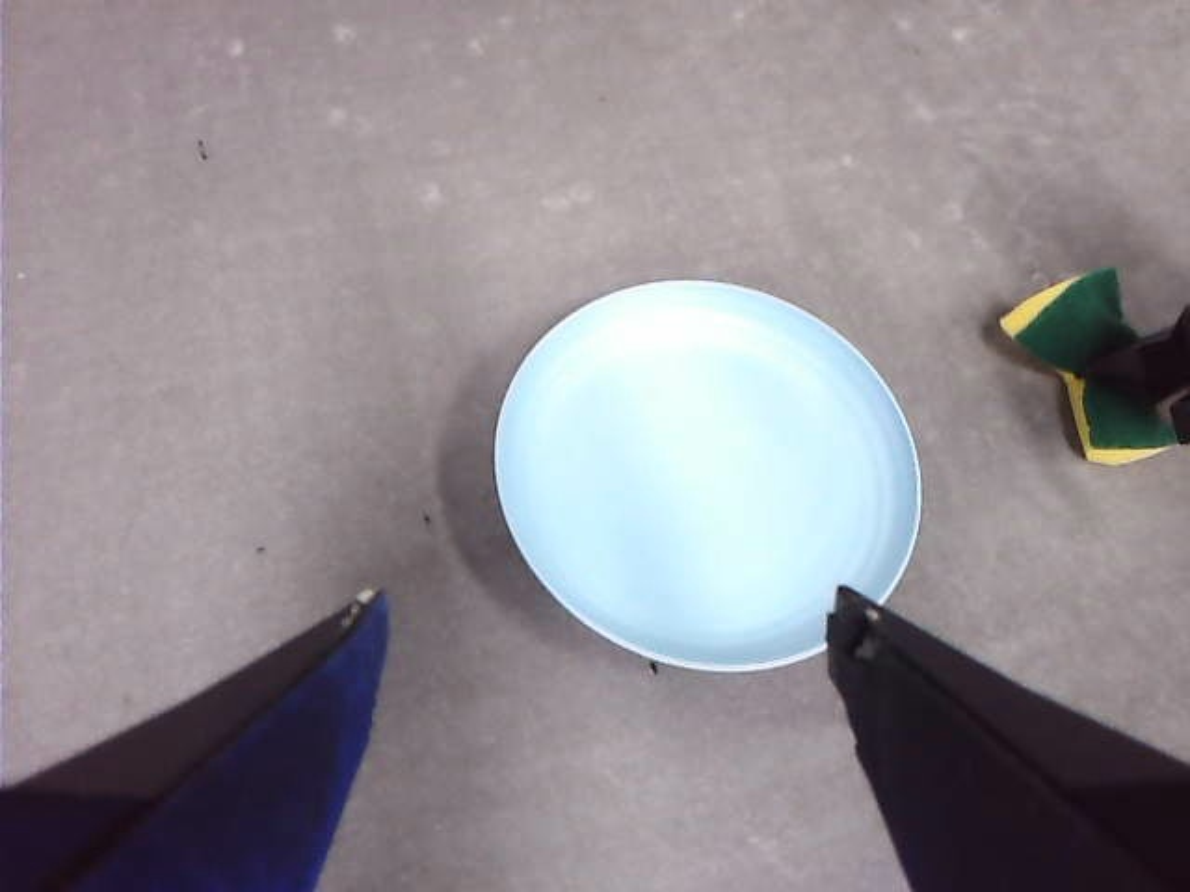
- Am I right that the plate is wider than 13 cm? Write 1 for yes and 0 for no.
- 1
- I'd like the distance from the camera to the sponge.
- 45.1 cm
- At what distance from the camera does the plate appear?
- 41.6 cm
